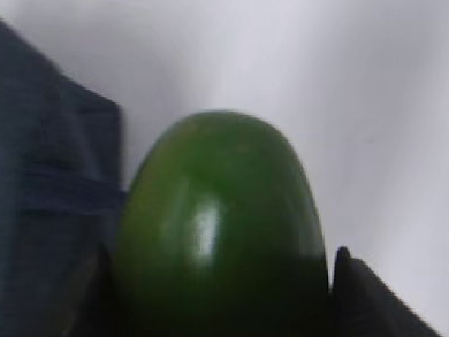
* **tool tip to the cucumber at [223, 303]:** 19 mm.
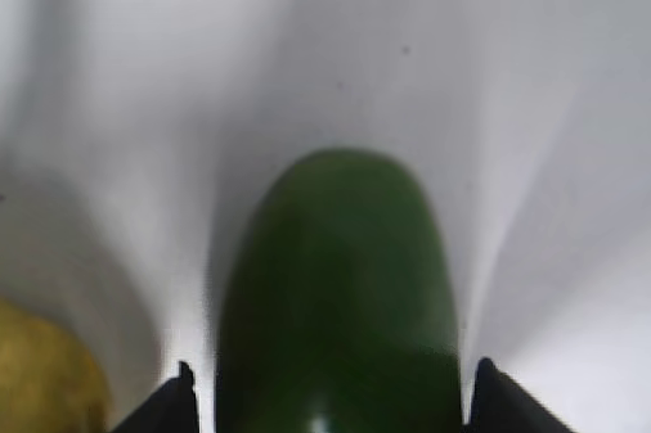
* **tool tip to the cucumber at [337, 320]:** 23 mm.
